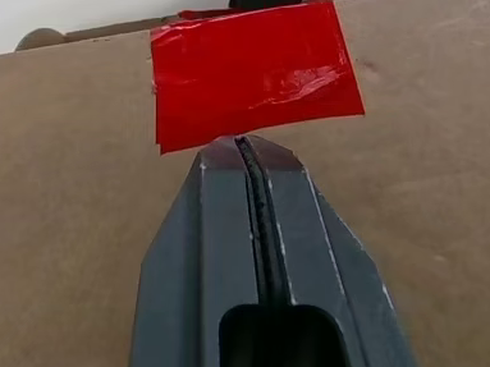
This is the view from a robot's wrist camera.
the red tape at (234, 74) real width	5 cm.
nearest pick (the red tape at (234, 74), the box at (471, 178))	The box.
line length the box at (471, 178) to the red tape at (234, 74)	6 cm.
